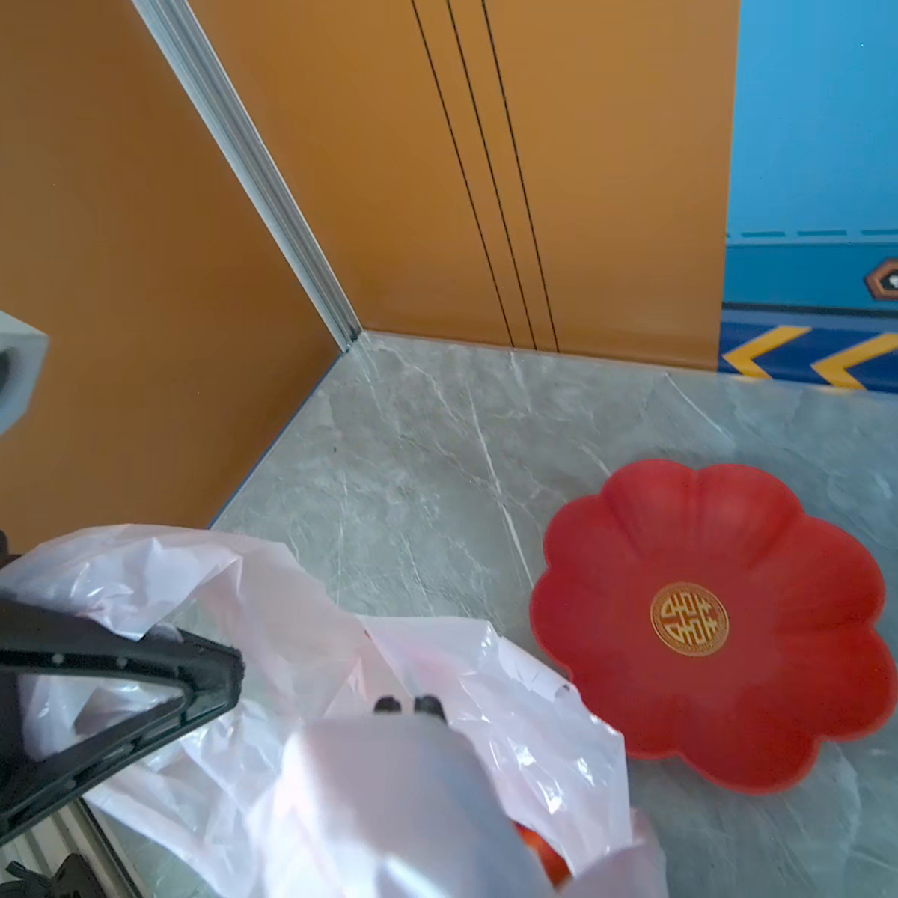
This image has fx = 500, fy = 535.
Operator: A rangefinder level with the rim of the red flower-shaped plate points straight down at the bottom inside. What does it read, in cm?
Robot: 4.9 cm.
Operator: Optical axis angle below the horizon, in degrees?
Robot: 47°.
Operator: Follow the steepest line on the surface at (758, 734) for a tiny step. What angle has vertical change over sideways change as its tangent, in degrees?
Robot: 45°.
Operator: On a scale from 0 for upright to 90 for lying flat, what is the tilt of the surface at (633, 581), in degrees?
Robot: 85°.
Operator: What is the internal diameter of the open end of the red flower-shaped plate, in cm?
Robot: 23.2 cm.
